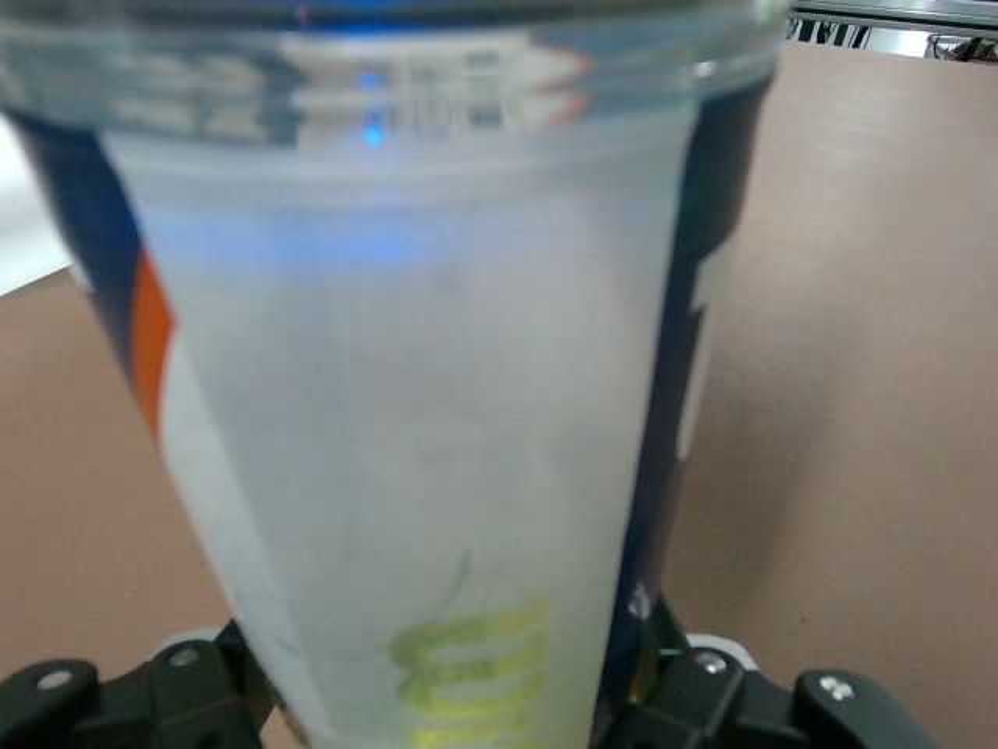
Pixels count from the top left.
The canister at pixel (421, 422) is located 10.8cm from the end effector's fingertips.
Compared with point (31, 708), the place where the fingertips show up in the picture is higher.
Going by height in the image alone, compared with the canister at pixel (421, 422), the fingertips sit lower.
